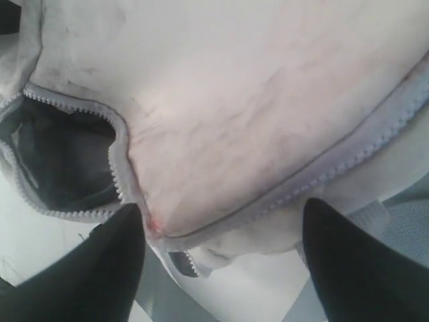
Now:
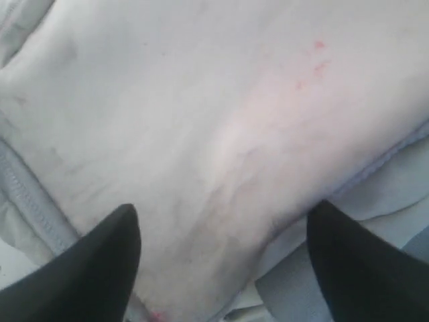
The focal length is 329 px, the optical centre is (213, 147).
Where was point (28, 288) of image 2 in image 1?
on the gripper
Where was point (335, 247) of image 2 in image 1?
on the gripper
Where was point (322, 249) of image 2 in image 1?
on the gripper
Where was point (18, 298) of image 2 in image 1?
on the gripper
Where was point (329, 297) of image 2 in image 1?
on the gripper
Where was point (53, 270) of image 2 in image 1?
on the gripper
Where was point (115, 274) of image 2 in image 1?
on the gripper
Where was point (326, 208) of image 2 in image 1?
on the gripper
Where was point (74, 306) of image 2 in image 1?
on the gripper
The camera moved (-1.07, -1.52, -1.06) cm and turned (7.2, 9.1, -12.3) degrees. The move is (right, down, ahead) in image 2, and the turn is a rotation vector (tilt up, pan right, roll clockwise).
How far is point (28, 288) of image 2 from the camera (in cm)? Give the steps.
Same point in image 1: it moves with the camera, so can't triangulate
Depth by eye ~ 7.1 cm
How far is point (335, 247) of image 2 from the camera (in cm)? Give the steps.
Same point in image 1: it moves with the camera, so can't triangulate
Depth by eye ~ 9.5 cm
